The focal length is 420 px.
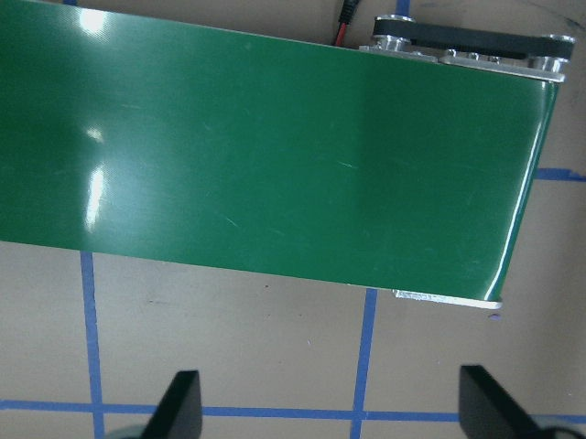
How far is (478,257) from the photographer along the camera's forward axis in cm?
29.2

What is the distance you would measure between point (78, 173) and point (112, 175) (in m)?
0.021

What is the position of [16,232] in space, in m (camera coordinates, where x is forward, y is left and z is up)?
(0.275, 0.184, -0.011)

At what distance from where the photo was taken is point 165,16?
30.9 cm

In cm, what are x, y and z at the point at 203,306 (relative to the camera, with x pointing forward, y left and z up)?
(37.2, 8.3, -7.9)

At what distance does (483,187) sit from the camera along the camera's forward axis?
280 millimetres

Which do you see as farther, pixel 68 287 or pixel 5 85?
pixel 68 287

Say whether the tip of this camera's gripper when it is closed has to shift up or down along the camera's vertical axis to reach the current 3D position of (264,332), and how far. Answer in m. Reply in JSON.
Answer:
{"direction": "down", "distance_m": 0.044}

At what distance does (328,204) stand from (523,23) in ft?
0.685

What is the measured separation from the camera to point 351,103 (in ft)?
0.865

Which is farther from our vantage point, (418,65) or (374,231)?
(374,231)

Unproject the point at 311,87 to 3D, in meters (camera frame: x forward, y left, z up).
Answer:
(0.260, -0.008, 0.080)

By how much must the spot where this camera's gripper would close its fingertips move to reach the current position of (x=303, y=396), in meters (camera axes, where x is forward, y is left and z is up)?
(0.239, 0.006, -0.110)

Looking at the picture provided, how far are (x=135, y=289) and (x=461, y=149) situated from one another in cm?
28.4

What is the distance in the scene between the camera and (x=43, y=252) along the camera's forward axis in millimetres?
354

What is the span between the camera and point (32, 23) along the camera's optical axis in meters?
0.247

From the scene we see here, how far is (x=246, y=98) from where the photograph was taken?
26.1 cm

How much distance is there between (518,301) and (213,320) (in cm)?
27.4

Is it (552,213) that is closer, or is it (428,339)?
(552,213)

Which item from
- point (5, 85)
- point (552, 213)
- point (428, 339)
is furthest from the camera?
point (428, 339)

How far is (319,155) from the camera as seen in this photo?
271mm

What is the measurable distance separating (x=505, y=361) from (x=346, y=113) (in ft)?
0.955

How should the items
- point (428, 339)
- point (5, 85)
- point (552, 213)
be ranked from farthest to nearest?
point (428, 339) > point (552, 213) > point (5, 85)

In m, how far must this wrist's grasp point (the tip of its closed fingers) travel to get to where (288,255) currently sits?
0.132

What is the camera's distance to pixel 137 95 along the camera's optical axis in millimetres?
259

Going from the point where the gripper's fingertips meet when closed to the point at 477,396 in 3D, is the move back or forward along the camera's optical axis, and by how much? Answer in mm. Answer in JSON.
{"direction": "back", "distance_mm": 30}

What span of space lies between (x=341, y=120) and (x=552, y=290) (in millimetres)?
264
